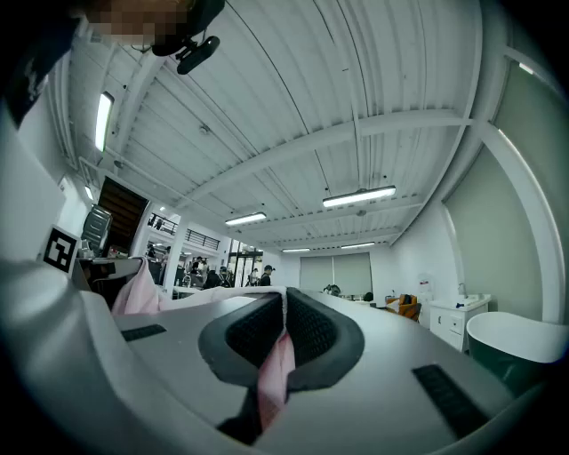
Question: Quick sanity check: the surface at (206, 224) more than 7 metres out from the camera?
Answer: No

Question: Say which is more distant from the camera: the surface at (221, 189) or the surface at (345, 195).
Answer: The surface at (221, 189)

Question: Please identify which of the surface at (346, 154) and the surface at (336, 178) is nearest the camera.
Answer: The surface at (346, 154)

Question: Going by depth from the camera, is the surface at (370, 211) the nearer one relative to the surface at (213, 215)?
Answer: Yes

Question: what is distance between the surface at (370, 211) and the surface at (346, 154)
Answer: 1.5 metres

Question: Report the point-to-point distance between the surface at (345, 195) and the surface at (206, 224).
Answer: 3.9 metres

